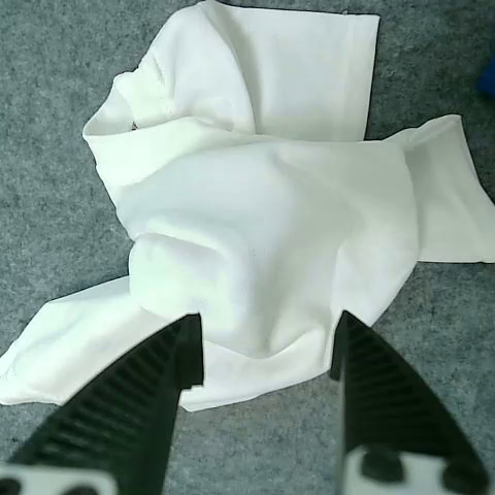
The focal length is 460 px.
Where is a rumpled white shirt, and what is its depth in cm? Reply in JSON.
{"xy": [262, 216], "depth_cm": 19.5}
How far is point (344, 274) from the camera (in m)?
0.223
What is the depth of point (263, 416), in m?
0.274
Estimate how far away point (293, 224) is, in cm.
20.0
